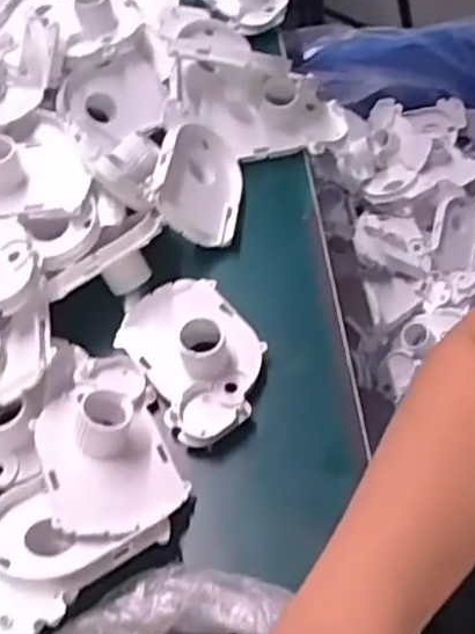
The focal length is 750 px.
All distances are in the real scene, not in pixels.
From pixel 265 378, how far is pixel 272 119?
0.194 m

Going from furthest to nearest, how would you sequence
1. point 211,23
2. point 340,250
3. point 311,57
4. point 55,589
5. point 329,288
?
point 311,57 > point 340,250 > point 211,23 > point 329,288 > point 55,589

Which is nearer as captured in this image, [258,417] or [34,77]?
[258,417]

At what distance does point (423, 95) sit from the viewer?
882mm

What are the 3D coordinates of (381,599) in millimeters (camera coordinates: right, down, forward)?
(52, 100, 275)

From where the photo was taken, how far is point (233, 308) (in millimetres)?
460

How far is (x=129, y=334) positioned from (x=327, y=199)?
15.39 inches

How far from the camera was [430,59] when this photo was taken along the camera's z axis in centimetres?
85.4

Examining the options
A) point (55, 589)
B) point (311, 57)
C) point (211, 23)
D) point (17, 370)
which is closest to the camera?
point (55, 589)

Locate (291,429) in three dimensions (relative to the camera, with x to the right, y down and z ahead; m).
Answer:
(0.030, 0.062, 0.423)

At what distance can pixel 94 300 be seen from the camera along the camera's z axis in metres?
0.450

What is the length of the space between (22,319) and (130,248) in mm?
74

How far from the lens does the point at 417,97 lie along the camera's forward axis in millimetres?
878

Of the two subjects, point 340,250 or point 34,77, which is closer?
point 34,77

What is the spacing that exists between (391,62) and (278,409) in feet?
1.850

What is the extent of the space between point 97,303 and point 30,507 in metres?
0.124

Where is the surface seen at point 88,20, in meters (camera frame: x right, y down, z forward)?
(-0.109, -0.217, 0.542)

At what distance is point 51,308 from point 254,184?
17.6 cm

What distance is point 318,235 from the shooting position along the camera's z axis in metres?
0.501

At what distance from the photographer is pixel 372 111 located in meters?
0.873

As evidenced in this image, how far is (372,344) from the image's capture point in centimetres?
69.5

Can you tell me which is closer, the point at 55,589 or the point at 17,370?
the point at 55,589

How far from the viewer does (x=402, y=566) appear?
291mm
